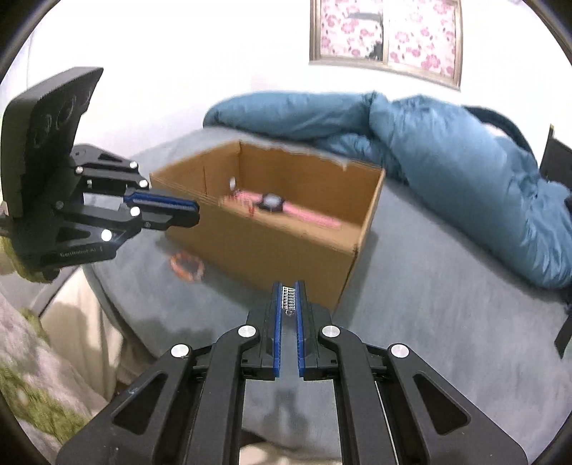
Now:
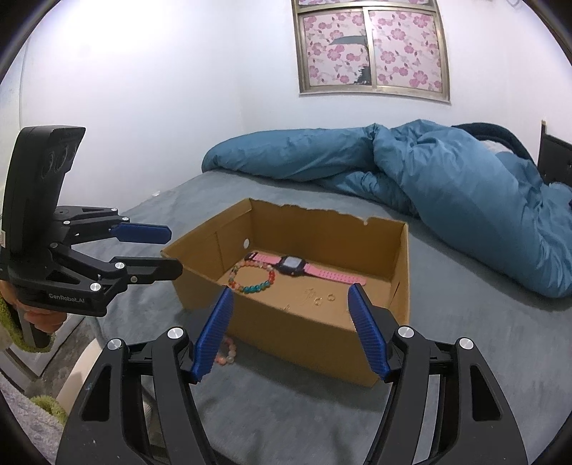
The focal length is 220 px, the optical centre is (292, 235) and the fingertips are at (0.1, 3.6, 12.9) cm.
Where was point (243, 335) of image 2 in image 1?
[214, 258]
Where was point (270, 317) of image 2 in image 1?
[241, 232]
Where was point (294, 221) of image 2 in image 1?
[278, 165]
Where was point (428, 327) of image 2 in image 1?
[400, 274]
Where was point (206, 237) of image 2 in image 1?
[193, 168]
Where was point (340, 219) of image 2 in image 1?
[321, 164]
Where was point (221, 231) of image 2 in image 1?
[209, 167]
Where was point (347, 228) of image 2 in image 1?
[327, 173]
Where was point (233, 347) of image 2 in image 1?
[202, 268]
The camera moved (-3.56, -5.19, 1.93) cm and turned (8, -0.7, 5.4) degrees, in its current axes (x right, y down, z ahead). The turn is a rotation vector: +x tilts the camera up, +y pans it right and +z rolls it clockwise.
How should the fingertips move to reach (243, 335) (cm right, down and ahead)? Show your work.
Same point in image 1: (214, 258)
Lens distortion: too large to triangulate
Depth by eye ~ 24.4 cm
Right of the camera ~ -6.0 cm
Down from the camera ~ 12.1 cm
Offset = (right, down, depth) - fingertips = (-6.0, 12.1, 24.4) - (0.1, 3.6, 12.9) = (-6.1, 8.5, 11.5) cm
Between the fingers? no
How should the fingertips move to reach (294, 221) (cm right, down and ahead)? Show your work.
Same point in image 1: (278, 165)
Lens distortion: too large to triangulate
Depth by eye ~ 39.2 cm
Right of the camera = (x - centre x) * depth / focal length = (294 - 292) * 39.2 / 220 = 0.4 cm
Down from the camera = (y - centre y) * depth / focal length = (221 - 235) * 39.2 / 220 = -2.5 cm
Offset = (right, down, depth) - fingertips = (0.4, -2.5, 39.2) - (0.1, 3.6, 12.9) = (0.3, -6.1, 26.3) cm
Between the fingers? no
